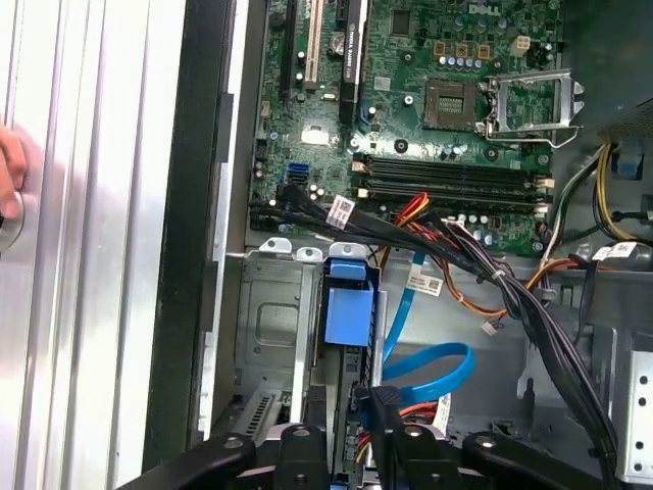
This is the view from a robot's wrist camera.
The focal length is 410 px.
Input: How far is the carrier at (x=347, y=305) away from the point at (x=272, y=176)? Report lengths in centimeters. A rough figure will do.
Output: 18 cm.
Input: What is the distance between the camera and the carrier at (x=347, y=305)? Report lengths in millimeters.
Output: 194 mm.
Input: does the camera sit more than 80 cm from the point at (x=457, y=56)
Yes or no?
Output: No.
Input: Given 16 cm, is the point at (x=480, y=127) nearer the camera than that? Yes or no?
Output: No.
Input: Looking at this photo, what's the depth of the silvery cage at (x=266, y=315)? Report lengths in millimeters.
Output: 348 mm.
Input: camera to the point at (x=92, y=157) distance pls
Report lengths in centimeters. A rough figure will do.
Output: 36 cm.
